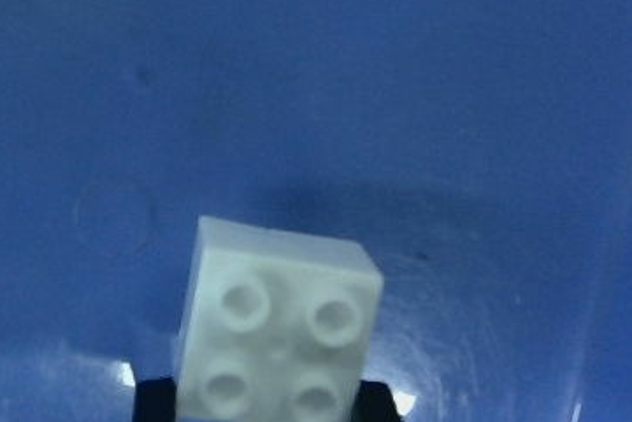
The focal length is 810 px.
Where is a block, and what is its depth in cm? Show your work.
Location: (281, 305)
Opposite edges: (185, 314), (367, 345)
Span in the image = √((367 - 185)² + (345 - 314)²) = 185 px
Actual span ≈ 3.3 cm
Depth = focal length · actual span / span in the image = 810 · 3.3 / 185 = 14.4 cm
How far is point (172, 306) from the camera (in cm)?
17.0
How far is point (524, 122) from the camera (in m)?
0.17
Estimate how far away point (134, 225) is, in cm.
16.7
